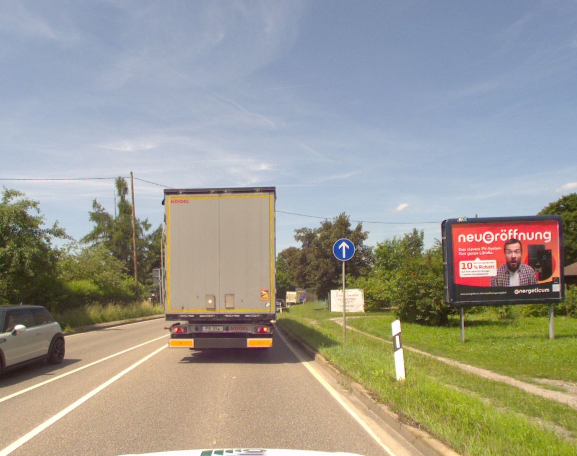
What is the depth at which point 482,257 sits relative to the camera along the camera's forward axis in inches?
567

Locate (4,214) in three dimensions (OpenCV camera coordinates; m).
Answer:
(-11.80, -0.67, 15.61)

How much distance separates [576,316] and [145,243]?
109 ft

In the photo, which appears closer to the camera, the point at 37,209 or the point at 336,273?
the point at 37,209

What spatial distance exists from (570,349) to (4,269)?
64.9ft

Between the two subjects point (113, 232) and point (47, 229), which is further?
point (113, 232)

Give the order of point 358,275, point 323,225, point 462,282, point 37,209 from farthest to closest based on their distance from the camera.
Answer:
point 323,225, point 358,275, point 37,209, point 462,282

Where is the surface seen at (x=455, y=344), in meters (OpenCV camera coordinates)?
(5.17, 3.71, 13.43)

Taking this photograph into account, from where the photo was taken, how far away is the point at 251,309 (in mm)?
9032

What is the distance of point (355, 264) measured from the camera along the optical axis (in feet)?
120

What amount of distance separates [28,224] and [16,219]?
826 mm

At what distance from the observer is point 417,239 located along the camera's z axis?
48.1 m

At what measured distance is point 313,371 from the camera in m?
8.04

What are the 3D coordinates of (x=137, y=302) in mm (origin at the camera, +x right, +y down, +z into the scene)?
(-11754, 5581, 29520)

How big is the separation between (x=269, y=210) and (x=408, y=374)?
4728 millimetres

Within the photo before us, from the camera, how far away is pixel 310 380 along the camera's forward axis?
23.8 feet

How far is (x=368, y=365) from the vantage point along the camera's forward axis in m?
7.18

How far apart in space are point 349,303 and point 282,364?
80.0 feet

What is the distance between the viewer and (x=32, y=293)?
1661 centimetres

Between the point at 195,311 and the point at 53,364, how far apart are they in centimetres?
351

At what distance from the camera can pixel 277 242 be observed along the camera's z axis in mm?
9263

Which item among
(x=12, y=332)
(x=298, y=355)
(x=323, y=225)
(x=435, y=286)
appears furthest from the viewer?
(x=323, y=225)

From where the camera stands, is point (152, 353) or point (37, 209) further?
point (37, 209)
